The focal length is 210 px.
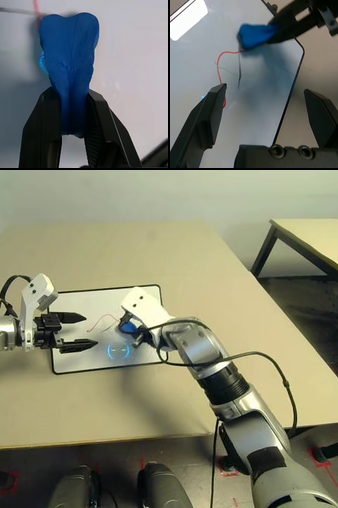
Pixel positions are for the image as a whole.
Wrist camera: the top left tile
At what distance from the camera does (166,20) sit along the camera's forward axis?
161mm

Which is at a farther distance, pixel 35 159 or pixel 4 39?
pixel 4 39

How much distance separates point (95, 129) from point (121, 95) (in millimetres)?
76

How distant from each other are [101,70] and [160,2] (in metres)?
0.066

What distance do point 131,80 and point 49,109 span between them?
0.288 ft

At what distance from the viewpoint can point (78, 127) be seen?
0.371 feet

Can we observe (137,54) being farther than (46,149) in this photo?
Yes

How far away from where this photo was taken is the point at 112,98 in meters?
0.167

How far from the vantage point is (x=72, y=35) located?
0.401 feet

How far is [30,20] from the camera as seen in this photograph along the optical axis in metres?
0.154

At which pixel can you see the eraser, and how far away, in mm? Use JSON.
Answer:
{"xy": [69, 54], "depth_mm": 117}

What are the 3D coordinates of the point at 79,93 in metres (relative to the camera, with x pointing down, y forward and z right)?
(0.005, 0.111, -0.003)

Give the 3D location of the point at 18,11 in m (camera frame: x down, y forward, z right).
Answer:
(-0.054, 0.152, -0.049)

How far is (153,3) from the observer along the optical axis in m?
0.158

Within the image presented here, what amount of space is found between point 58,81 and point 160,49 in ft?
0.302

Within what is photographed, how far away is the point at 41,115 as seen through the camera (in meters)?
0.094

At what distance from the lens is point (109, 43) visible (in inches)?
6.31

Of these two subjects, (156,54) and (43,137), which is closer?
(43,137)
